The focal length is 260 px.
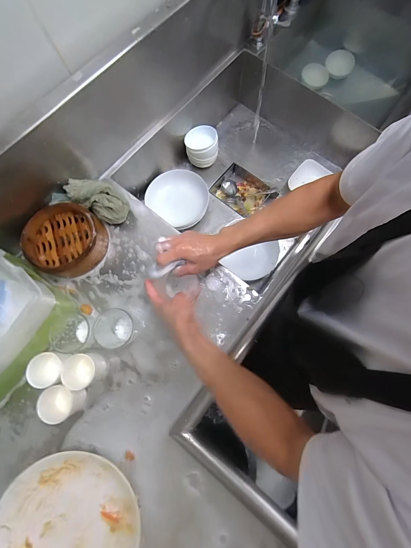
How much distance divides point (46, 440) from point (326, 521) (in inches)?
21.33

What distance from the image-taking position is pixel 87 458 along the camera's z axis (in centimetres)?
54.4

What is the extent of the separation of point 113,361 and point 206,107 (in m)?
0.815

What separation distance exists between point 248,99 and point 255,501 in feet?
3.721

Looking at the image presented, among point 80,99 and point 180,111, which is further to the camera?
point 180,111

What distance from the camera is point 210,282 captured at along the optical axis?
619mm

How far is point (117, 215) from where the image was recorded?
603 millimetres

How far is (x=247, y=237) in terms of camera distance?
0.467 meters

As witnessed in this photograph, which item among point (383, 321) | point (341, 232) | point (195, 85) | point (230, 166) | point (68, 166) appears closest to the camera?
point (383, 321)

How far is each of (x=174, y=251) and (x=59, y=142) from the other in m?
0.362

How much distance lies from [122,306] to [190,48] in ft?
2.212

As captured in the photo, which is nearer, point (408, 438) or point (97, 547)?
point (408, 438)

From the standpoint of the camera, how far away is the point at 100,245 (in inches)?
24.86

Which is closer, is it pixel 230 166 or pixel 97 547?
pixel 97 547

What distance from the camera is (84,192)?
593 mm

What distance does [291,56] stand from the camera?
3.227ft

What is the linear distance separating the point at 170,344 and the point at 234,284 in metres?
0.202

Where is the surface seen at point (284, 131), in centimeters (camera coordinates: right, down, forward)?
(29.6, -53.7, 91.1)

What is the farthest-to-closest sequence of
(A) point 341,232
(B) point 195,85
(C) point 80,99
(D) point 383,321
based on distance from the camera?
(B) point 195,85 → (C) point 80,99 → (A) point 341,232 → (D) point 383,321

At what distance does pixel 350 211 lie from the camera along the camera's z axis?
343mm

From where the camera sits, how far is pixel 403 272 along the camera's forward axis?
0.704 feet

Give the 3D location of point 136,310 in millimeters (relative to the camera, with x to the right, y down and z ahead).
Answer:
(-158, 81, 610)

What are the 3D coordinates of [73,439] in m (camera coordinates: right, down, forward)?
(-0.259, 0.323, 0.546)
